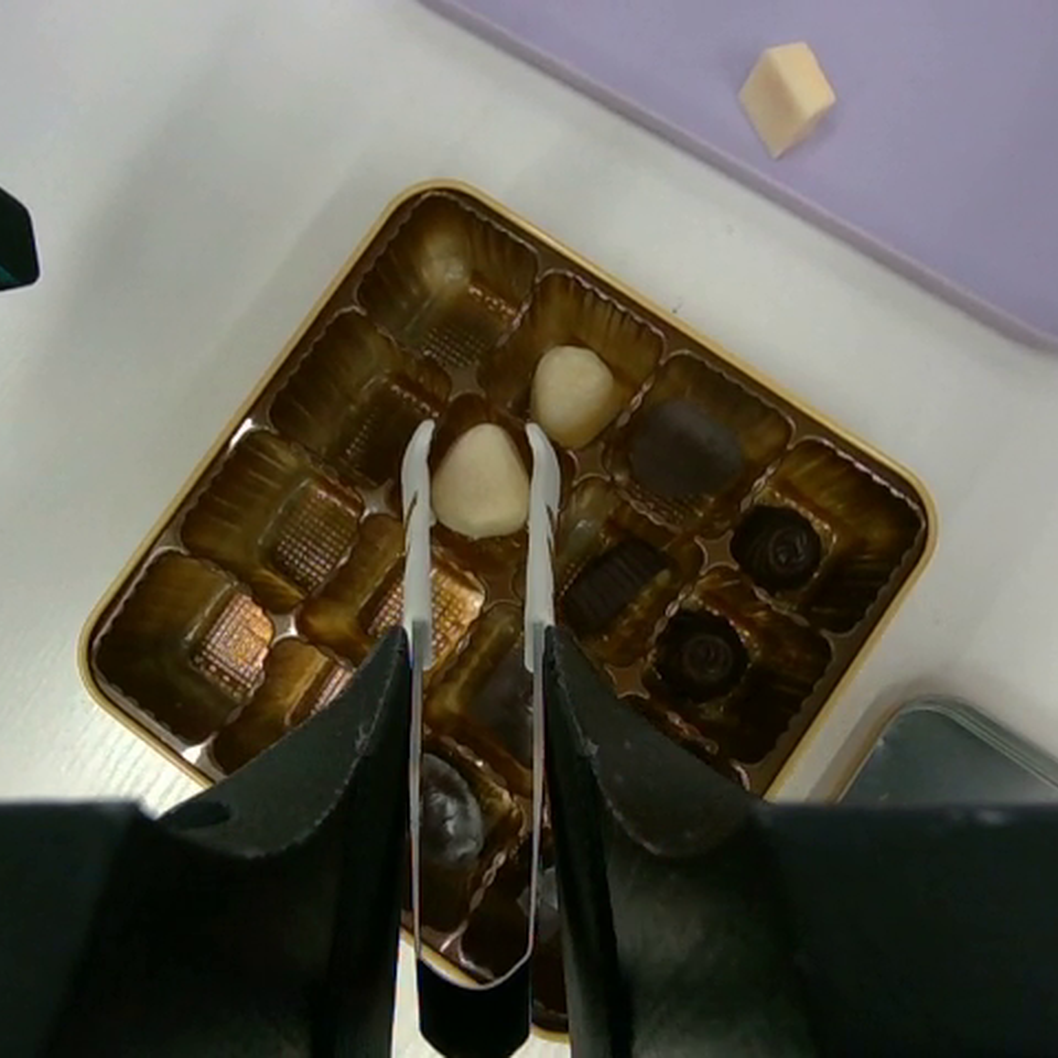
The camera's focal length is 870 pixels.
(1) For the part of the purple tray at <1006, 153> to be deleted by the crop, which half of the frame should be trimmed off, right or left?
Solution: right
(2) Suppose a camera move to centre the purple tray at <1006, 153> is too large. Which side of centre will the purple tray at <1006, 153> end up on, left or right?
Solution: left
